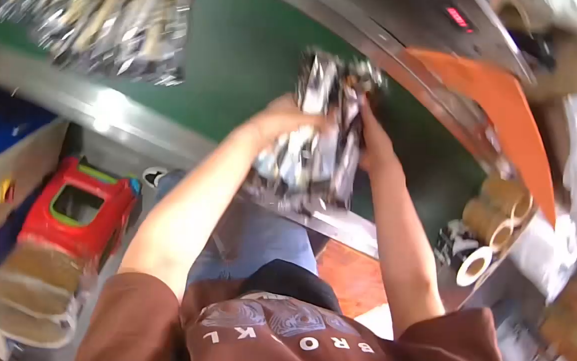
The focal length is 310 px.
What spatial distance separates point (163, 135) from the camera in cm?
56.7

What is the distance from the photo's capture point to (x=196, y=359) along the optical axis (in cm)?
19.2

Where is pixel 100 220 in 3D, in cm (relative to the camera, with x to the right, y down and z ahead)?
(-66.4, 13.3, 93.5)

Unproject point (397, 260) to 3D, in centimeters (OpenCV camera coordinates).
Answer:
(15.6, 11.0, 40.7)

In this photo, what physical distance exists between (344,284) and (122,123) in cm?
68.0

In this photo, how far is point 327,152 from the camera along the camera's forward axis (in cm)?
45.0

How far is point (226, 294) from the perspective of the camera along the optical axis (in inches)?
18.23

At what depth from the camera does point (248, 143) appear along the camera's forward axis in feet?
1.289

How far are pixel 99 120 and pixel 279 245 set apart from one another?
449mm

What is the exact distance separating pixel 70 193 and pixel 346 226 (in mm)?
1261

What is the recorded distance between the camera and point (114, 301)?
0.697 feet

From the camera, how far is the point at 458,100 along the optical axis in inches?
24.45

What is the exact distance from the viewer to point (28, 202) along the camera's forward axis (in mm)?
772

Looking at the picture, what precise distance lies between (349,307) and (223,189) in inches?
26.23

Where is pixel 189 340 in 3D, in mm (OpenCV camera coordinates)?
(-79, 131, 217)

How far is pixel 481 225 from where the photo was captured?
71.0cm
